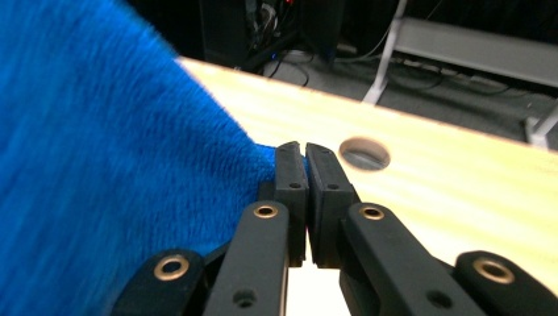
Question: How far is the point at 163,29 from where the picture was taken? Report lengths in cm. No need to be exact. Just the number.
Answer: 131

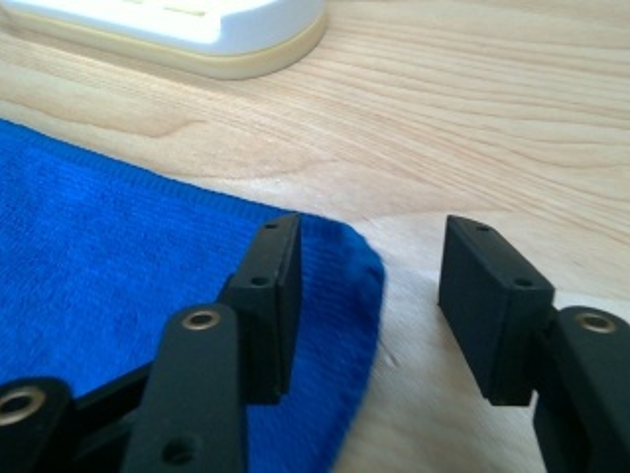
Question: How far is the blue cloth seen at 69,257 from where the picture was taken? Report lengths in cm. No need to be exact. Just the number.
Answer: 13

